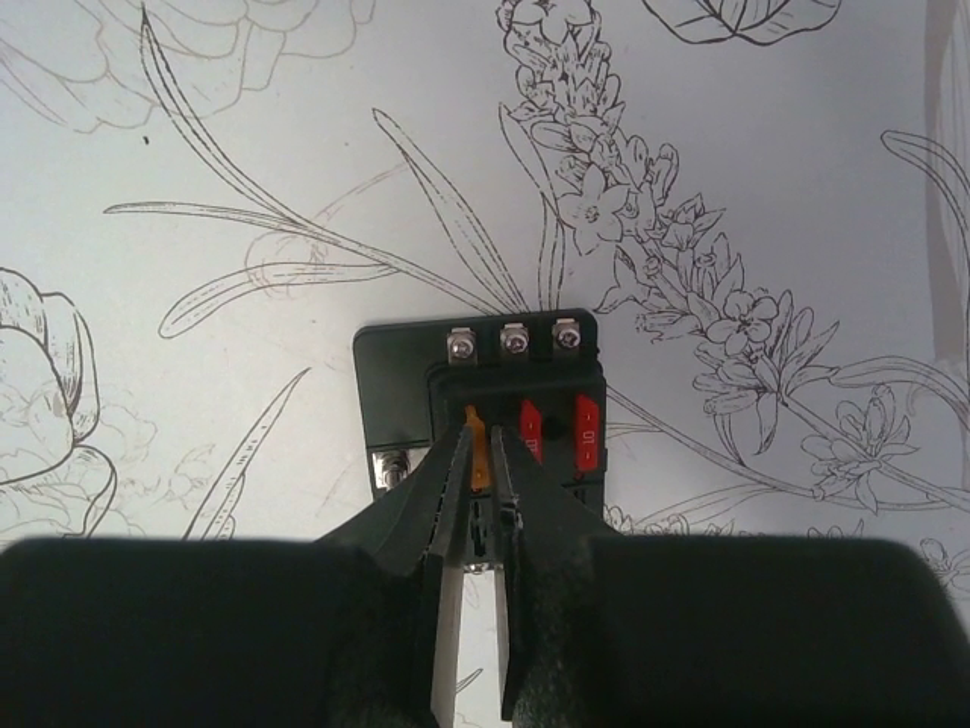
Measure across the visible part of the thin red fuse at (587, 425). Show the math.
Physical size: about 2.1 cm
Edge pixels: (587, 396), (587, 470)
Size in the image = 470 - 396 = 74 px
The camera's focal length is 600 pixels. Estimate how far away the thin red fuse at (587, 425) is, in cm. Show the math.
Distance from the camera = focal length * physical size / size in the image = 600 * 2.1 / 74 = 17.0 cm
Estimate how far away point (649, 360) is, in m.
0.186
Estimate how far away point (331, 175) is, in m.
0.155
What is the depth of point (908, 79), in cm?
16.9
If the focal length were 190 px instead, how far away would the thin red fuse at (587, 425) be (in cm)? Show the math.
Distance from the camera = focal length * physical size / size in the image = 190 * 2.1 / 74 = 5.4 cm
